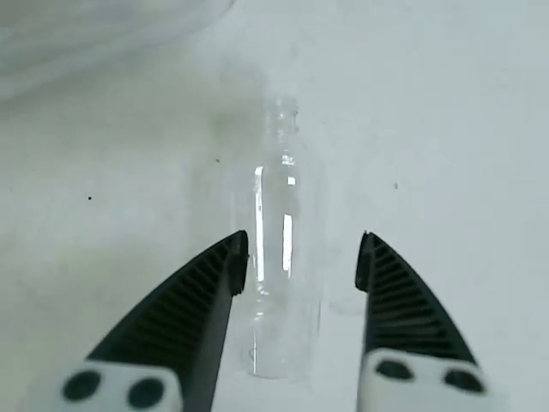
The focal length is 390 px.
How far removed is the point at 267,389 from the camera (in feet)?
0.665

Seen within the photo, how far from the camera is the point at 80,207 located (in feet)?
0.537

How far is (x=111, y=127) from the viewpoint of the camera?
15.8 cm

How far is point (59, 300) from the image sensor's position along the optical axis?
172mm

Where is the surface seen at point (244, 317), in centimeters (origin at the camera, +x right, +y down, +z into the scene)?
(-1.8, 5.4, 19.0)

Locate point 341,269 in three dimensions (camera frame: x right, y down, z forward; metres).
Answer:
(0.030, 0.031, 0.193)

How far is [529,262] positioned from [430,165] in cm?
8.8

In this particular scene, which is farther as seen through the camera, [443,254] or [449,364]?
[443,254]

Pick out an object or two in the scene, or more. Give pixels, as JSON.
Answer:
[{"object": "clear capless bottle", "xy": [283, 257]}]

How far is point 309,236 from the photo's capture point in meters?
0.186

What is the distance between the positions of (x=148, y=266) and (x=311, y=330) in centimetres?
8.7

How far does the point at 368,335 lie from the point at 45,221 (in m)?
0.142

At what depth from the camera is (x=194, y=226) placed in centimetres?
17.4

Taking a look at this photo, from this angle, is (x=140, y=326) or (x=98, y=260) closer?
(x=140, y=326)

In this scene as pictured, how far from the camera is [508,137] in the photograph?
0.193 meters

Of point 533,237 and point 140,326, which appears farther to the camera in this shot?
point 533,237

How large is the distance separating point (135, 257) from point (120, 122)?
59mm

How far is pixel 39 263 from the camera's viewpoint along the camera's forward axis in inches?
6.57
